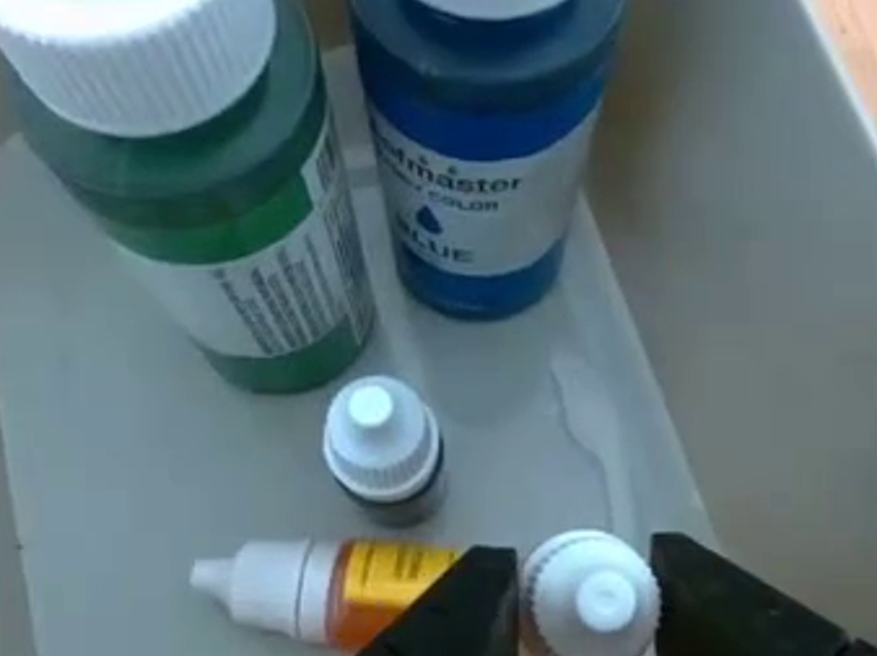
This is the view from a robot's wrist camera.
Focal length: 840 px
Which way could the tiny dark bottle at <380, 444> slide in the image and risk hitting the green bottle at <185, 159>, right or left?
Left
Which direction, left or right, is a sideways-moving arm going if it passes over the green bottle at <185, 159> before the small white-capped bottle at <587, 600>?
Right
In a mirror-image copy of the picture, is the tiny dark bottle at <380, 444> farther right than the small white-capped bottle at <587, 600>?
Yes
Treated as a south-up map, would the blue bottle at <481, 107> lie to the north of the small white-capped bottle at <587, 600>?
No
